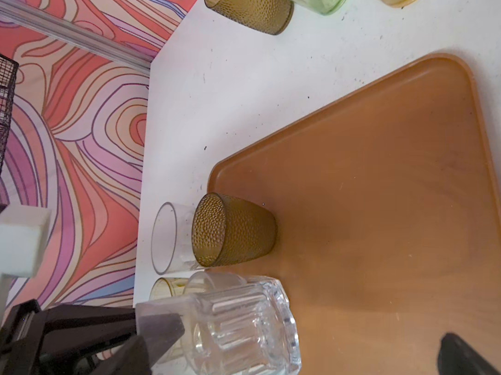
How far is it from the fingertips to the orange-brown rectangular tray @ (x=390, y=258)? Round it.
0.18 metres, roughly.

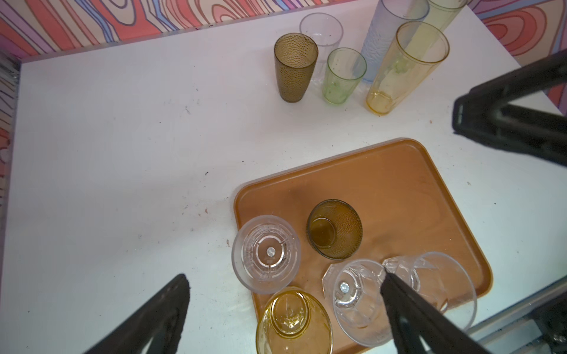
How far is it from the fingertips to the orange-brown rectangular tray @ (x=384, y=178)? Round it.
0.34 metres, roughly.

